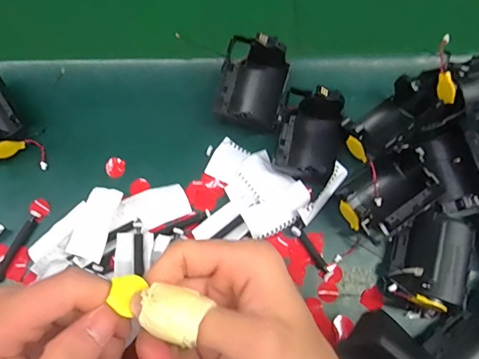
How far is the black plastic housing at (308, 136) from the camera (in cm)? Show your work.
Edges: (323, 85), (300, 179)
True size ≈ 7.9 cm
Size in pixels = √((323 - 300)² + (179 - 85)²) = 97 px
Focal length ≈ 390 px
Distance = focal length × true size / size in pixels = 390 × 7.9 / 97 = 31.8 cm
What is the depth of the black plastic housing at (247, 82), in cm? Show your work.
Edges: (261, 32), (244, 126)
True size ≈ 8.0 cm
Size in pixels = √((261 - 244)² + (126 - 32)²) = 96 px
Distance = focal length × true size / size in pixels = 390 × 8.0 / 96 = 32.5 cm
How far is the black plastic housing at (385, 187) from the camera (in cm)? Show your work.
Edges: (350, 228), (427, 167)
True size ≈ 7.7 cm
Size in pixels = √((427 - 350)² + (228 - 167)²) = 98 px
Distance = focal length × true size / size in pixels = 390 × 7.7 / 98 = 30.6 cm
